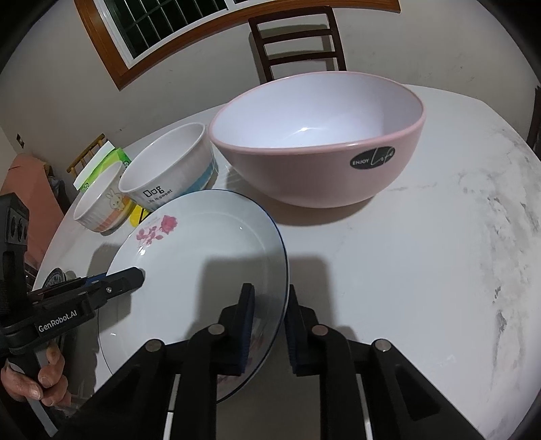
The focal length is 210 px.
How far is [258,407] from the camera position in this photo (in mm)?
91

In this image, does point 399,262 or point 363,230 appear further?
point 363,230

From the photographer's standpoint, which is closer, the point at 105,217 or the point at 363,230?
the point at 363,230

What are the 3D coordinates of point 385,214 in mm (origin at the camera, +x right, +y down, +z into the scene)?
(91, -16, 142)

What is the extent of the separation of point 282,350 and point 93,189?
361 mm

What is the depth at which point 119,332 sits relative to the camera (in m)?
0.138

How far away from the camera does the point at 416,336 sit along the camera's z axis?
0.088m

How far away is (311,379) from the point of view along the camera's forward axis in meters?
0.095

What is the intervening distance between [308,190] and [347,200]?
2.6 cm

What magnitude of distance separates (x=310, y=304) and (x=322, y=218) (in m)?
0.067

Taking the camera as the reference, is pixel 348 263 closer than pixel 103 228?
Yes

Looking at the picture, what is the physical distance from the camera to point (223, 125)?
0.136m

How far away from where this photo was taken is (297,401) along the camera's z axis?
0.089 metres

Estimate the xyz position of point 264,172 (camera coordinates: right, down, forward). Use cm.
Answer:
(-0.1, -3.0, 9.8)

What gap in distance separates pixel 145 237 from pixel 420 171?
27.2 centimetres

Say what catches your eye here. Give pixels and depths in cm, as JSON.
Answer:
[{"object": "pink bowl", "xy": [321, 169], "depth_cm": 8.4}, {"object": "dog-print bowl", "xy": [169, 176], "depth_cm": 15.9}, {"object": "marble table", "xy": [423, 271], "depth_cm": 10.8}, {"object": "rabbit-print bowl", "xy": [101, 210], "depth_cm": 20.3}]

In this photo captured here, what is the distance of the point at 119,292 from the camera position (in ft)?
0.446

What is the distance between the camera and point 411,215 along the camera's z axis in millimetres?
133
